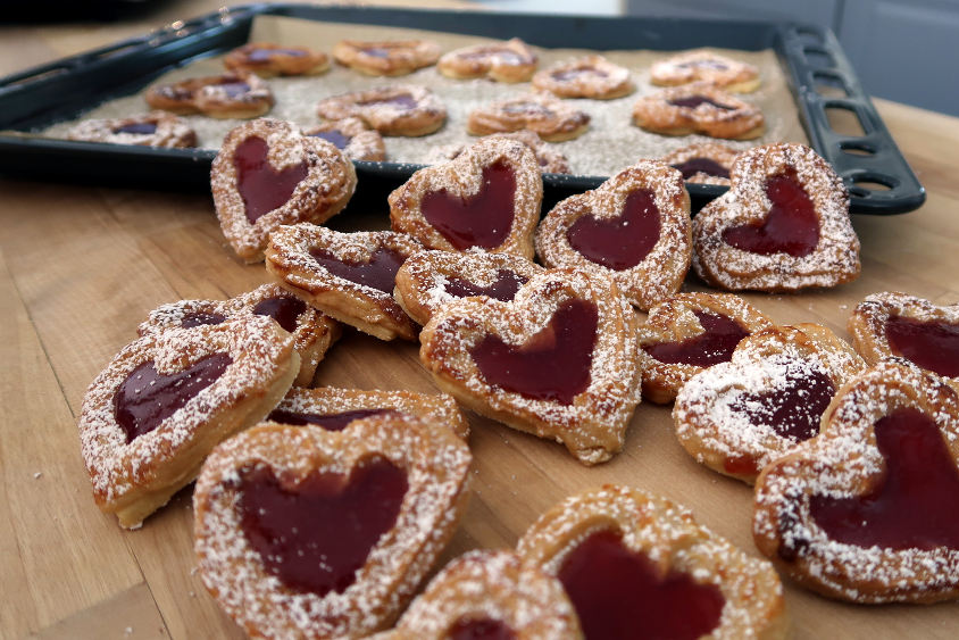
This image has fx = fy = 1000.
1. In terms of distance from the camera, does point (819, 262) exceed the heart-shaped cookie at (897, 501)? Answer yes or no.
yes
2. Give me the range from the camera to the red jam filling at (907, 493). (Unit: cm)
26 centimetres
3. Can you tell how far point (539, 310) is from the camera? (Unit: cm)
30 centimetres
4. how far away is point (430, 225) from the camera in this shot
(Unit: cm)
36 centimetres
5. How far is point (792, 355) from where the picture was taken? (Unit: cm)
30 centimetres
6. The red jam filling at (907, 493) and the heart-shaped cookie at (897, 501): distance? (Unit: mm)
4 millimetres
